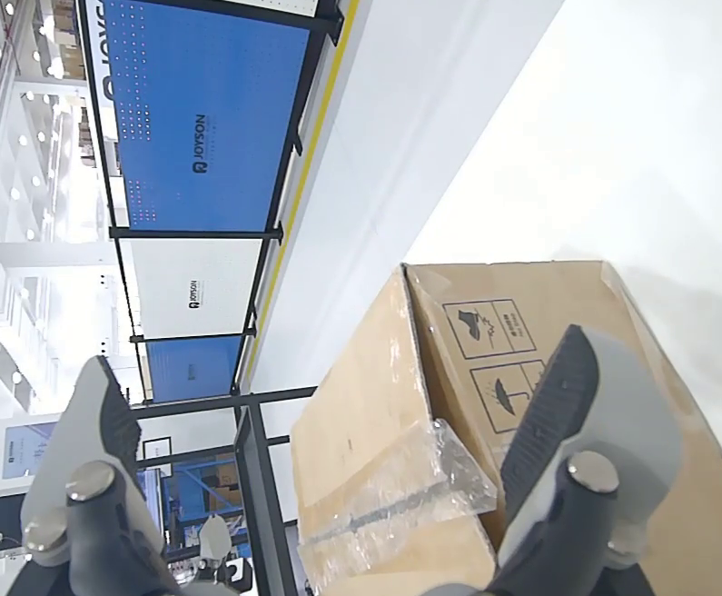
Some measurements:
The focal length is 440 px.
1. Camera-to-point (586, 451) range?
Roughly 7.4 centimetres
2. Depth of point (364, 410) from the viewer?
Roughly 29.0 centimetres
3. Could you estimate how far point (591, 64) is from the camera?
Roughly 30.8 centimetres
